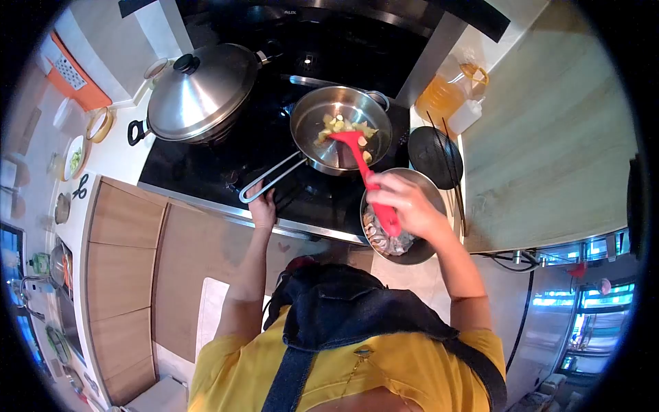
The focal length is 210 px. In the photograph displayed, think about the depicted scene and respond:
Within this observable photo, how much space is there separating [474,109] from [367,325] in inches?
24.94

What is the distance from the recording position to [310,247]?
4.260 ft

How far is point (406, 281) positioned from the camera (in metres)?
1.33

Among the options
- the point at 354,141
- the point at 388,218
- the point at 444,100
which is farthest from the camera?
the point at 444,100

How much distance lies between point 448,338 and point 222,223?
1458mm

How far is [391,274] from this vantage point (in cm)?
131.8

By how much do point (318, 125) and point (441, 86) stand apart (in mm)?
427

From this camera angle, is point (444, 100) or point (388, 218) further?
point (444, 100)

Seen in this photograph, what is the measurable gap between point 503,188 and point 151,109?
0.97m

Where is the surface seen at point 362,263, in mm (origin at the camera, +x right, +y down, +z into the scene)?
(257, 362, 1315)

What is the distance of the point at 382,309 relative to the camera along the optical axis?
0.27 metres

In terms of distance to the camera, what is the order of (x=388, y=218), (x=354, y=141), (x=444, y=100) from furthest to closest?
1. (x=444, y=100)
2. (x=354, y=141)
3. (x=388, y=218)

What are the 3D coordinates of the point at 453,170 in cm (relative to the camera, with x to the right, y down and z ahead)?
(41.7, -11.8, 57.1)

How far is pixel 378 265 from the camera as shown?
4.318 feet

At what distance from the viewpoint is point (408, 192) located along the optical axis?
11.15 inches

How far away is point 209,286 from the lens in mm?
1213

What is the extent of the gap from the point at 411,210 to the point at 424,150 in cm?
49.4

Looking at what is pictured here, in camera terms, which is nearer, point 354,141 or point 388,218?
point 388,218

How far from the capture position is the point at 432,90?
0.55m

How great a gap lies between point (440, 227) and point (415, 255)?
0.844ft

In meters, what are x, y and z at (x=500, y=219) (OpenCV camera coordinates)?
(0.455, 0.033, 0.395)

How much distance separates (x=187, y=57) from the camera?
329 millimetres
